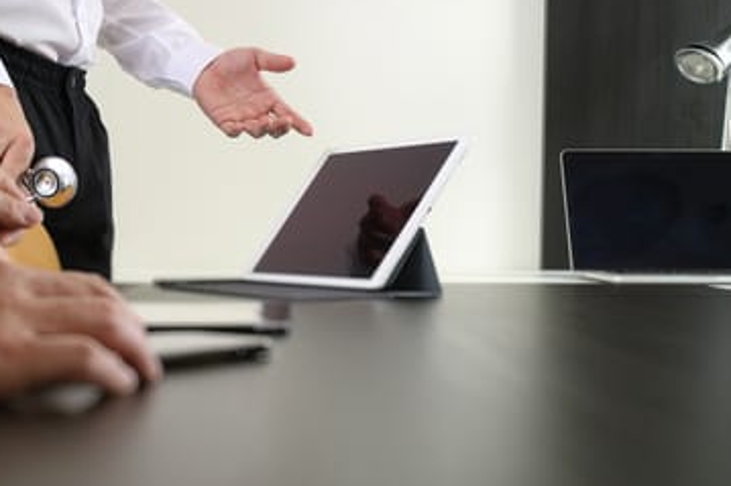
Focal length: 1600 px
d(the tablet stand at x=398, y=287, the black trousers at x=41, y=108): 2.2 ft
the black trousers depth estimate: 7.1 ft
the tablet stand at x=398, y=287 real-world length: 1.0 ft
